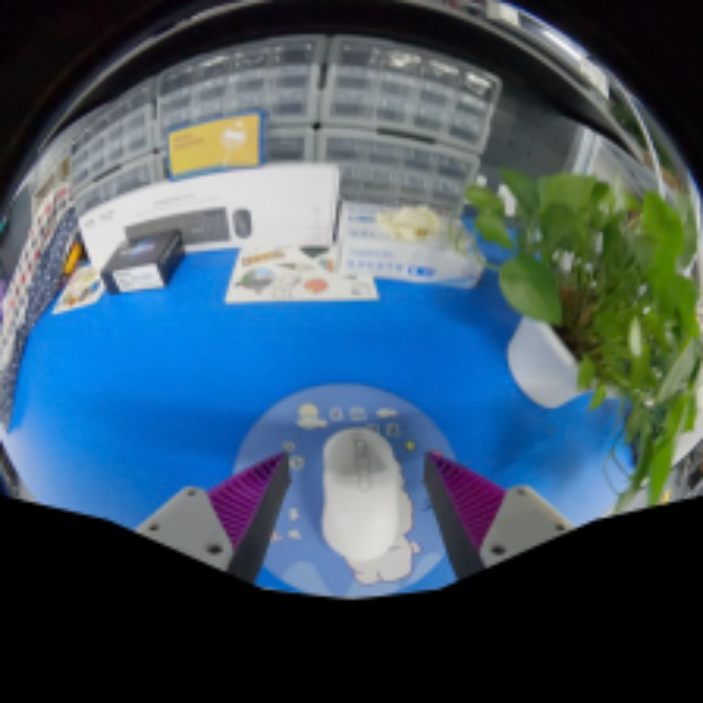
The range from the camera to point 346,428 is 254 millimeters.
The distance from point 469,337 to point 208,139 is 458 millimeters.
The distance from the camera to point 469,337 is 349 millimeters.
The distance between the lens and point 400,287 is 389 millimeters.
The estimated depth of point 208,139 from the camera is 245 millimeters.
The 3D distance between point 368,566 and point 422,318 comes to 300 millimeters.
